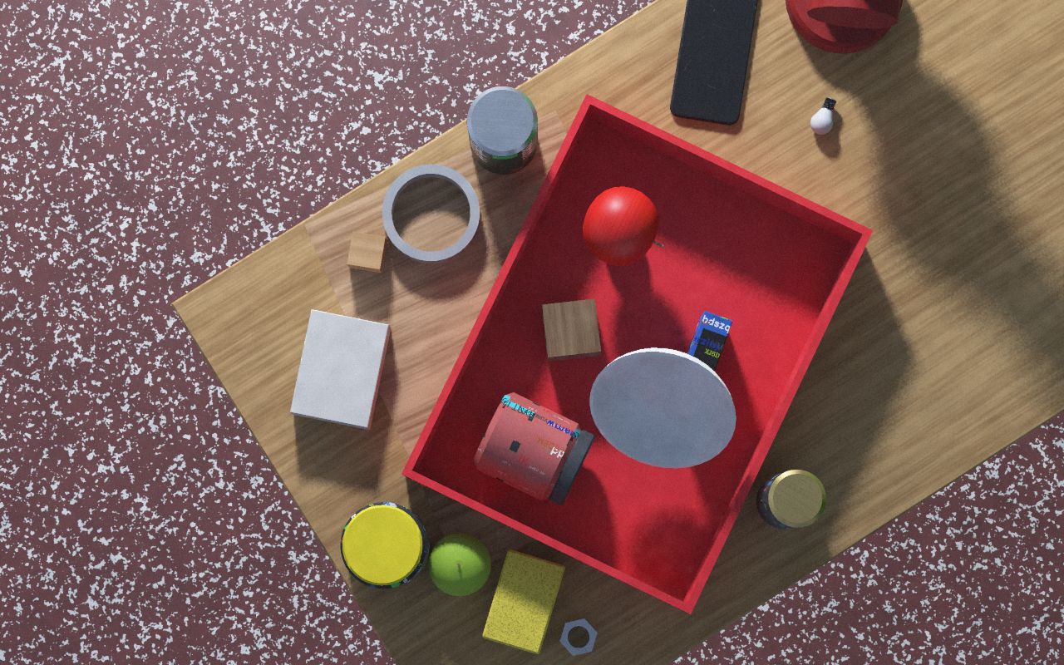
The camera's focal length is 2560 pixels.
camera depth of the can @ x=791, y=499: 8ft
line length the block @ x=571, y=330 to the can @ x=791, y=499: 1ft
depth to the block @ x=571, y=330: 8ft
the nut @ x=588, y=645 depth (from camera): 8ft
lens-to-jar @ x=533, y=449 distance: 8ft
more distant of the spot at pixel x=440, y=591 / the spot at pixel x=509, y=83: the spot at pixel x=509, y=83
